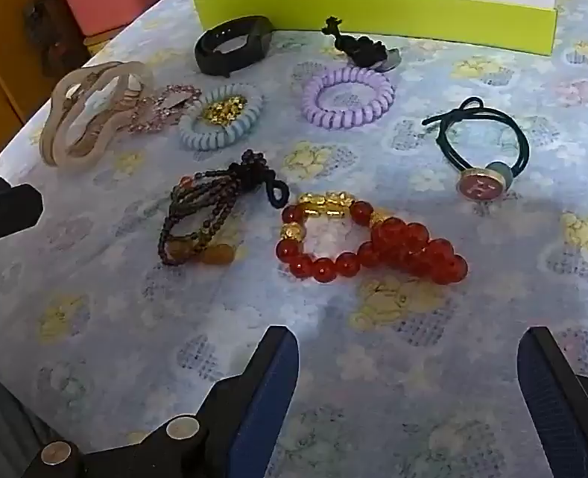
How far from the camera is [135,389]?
0.171 meters

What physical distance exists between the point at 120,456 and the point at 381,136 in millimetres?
188

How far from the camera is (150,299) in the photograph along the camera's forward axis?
19.7 cm

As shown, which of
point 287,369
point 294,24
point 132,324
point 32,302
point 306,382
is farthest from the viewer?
point 294,24

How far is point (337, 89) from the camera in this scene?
0.835 ft

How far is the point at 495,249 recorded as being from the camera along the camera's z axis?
16.7 centimetres

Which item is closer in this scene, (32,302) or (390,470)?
(390,470)

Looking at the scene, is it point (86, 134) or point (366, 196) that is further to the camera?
point (86, 134)

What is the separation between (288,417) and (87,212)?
169mm

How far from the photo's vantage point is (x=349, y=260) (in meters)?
0.174

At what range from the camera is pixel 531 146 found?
7.59 inches

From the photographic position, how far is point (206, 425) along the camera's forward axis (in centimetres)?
8.2

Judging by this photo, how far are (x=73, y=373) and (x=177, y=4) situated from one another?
14.94 inches

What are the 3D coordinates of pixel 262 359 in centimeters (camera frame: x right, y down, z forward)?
(-0.8, 2.7, 10.2)

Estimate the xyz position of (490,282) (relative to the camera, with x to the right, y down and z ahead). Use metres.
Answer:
(0.073, 0.017, 0.159)

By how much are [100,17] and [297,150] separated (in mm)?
902

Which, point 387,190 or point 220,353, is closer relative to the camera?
point 220,353

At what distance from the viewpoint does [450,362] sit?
0.146m

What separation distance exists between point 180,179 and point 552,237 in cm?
18.4

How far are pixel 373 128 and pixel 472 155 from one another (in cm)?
5.4

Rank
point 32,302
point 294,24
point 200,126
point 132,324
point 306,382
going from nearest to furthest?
1. point 306,382
2. point 132,324
3. point 32,302
4. point 200,126
5. point 294,24

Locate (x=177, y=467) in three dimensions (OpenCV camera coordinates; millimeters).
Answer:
(-22, 39, 70)

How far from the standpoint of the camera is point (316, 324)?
0.169 m
